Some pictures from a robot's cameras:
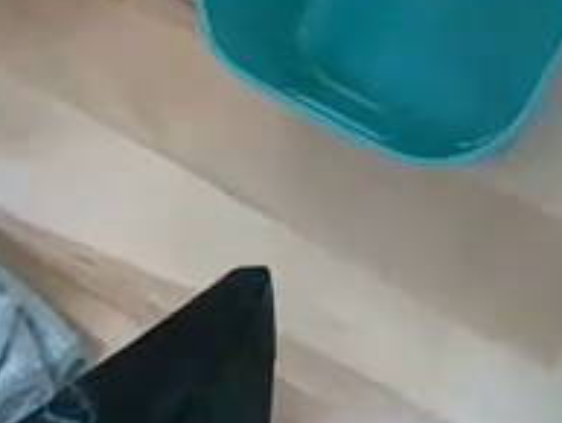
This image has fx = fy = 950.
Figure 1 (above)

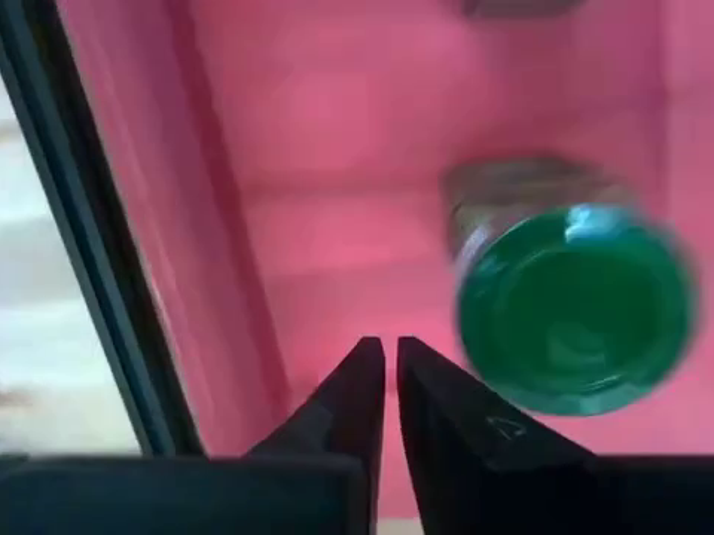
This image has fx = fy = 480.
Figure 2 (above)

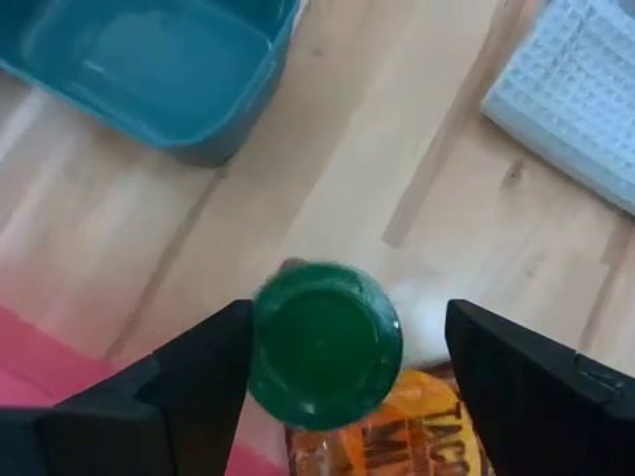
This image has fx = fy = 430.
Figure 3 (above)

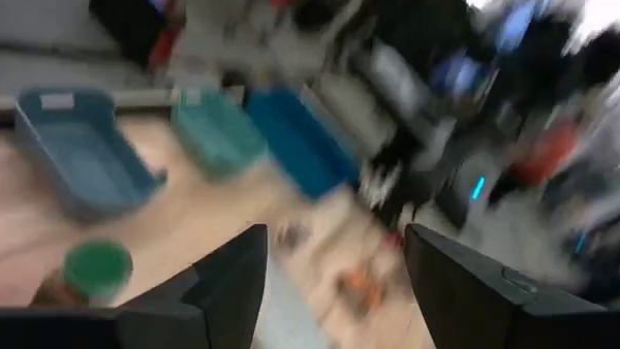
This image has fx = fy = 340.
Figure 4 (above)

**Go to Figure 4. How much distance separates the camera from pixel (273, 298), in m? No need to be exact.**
0.42 meters

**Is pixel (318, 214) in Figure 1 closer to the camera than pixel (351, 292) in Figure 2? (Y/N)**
N

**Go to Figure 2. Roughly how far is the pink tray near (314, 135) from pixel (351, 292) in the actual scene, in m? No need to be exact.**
0.07 meters

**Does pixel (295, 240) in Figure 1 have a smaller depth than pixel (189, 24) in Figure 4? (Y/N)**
Y

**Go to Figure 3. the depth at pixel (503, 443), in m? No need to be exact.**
0.08 meters

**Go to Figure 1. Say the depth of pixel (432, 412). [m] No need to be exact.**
0.30 meters

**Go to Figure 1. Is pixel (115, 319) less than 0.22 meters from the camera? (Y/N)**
N

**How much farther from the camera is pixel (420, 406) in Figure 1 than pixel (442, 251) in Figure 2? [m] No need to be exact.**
0.10 meters

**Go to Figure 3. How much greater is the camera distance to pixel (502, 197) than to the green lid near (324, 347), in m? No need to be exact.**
0.12 meters

